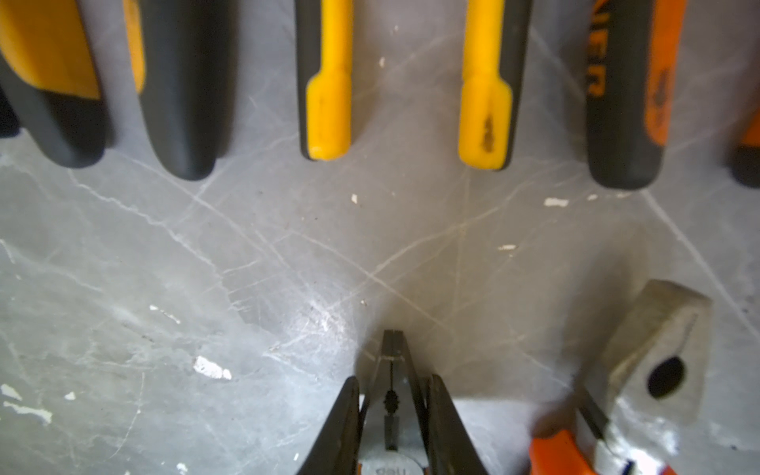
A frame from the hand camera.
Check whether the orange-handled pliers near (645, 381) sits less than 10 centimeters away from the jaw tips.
yes
